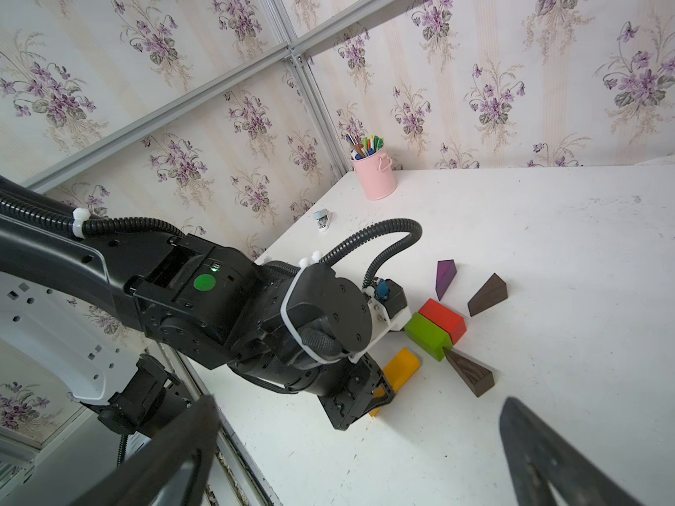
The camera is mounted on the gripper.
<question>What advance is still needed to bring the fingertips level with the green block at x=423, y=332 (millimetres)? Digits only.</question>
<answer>243</answer>
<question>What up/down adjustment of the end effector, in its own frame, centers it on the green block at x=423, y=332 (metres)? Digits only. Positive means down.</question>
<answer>0.182</answer>
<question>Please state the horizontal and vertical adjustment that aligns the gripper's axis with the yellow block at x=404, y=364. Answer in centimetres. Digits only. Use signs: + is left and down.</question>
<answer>[-6.9, 21.4]</answer>
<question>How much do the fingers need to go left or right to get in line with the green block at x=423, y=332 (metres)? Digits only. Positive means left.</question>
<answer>-0.096</answer>
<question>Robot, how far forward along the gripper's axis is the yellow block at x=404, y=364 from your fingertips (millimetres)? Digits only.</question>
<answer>221</answer>
